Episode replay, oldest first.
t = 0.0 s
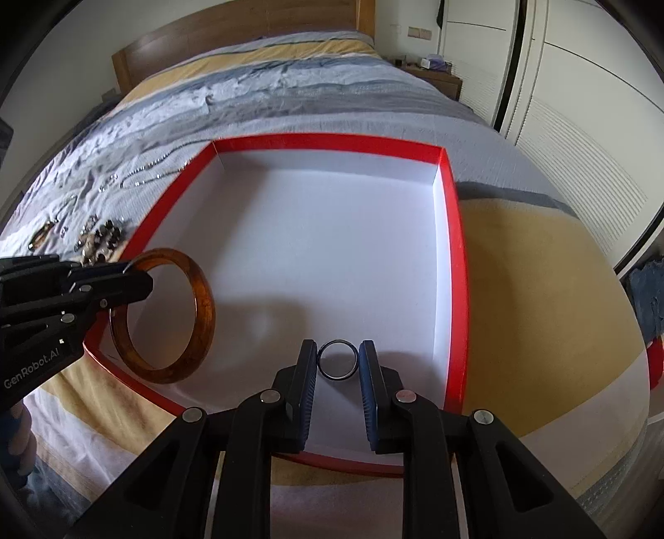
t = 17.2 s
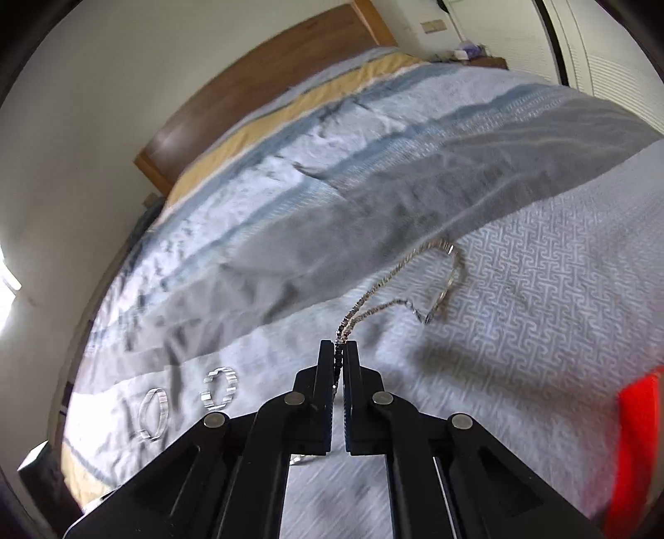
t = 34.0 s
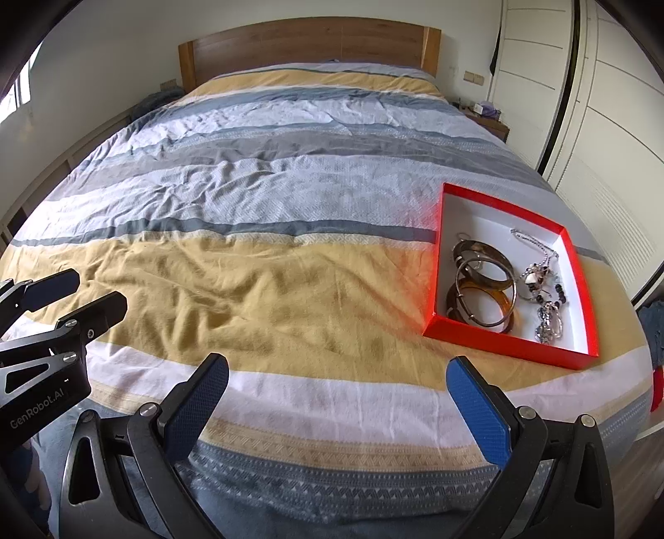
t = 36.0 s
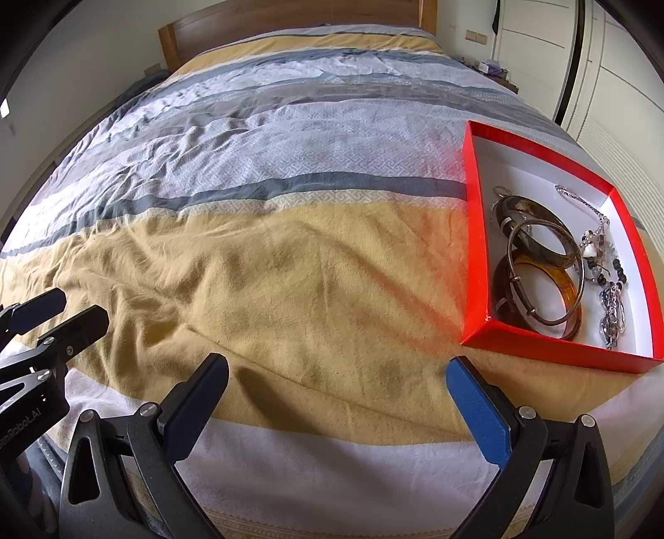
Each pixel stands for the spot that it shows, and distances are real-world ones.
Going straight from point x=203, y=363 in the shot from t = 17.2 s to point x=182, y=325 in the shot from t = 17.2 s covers 97 mm.
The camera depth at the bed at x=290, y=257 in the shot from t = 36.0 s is 150 mm.
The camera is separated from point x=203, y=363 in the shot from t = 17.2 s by 215 mm.
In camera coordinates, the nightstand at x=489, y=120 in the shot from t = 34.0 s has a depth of 1225 mm.
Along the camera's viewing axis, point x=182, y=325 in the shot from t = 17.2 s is 280 mm out.
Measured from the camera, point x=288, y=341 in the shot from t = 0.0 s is 135 mm away.
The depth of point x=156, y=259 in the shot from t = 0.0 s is 120 mm.
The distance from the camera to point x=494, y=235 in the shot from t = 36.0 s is 158 mm.
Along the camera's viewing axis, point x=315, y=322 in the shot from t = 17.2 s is 173 mm out.
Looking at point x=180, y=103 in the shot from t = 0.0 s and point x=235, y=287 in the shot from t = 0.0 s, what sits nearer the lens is point x=235, y=287 in the shot from t = 0.0 s.
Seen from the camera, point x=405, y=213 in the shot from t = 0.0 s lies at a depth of 178 mm.
